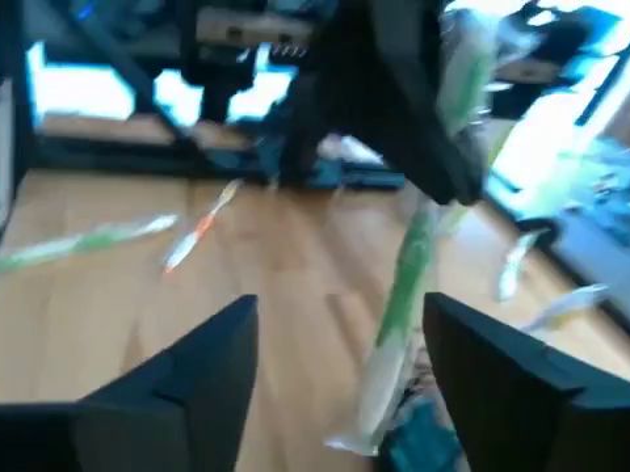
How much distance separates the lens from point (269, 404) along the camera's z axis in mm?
348

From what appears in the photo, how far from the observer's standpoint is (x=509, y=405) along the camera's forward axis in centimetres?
7.0

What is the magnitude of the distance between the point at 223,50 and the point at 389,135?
0.254 feet

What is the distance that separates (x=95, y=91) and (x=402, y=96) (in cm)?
71.5

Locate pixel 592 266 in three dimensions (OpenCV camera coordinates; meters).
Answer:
(1.623, 0.180, 2.491)

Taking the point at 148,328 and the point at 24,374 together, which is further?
the point at 148,328

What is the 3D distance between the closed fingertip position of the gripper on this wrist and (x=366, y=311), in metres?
0.37

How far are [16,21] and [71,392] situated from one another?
0.36 m

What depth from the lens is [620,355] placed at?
1.733ft

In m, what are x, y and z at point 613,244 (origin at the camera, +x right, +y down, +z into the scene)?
(1.969, 0.056, 2.809)

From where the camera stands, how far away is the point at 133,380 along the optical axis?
0.204 ft

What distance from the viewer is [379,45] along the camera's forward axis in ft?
0.49

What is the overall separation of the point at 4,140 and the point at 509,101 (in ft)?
1.55

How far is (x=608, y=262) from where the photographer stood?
2591 mm

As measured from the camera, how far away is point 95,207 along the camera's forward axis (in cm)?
47.9

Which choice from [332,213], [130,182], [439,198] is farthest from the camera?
[332,213]

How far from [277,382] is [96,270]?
207mm

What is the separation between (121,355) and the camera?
1.132 feet

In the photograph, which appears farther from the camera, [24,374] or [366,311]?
[366,311]

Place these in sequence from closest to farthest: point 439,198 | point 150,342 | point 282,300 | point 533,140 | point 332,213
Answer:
point 439,198 → point 150,342 → point 282,300 → point 332,213 → point 533,140

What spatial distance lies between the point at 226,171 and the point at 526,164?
362.0 centimetres

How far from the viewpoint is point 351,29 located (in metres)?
0.16

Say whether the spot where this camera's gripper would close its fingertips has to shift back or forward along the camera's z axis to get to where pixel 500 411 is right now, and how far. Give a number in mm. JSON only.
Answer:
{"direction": "back", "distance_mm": 37}

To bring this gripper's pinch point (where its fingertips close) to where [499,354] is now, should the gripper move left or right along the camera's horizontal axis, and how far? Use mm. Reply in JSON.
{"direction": "right", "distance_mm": 23}

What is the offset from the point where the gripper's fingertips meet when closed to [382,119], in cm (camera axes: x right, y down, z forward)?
(1.7, -6.3, 5.3)

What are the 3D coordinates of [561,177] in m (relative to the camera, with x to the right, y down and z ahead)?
(2.058, -0.490, 3.562)

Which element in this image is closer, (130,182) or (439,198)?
(439,198)
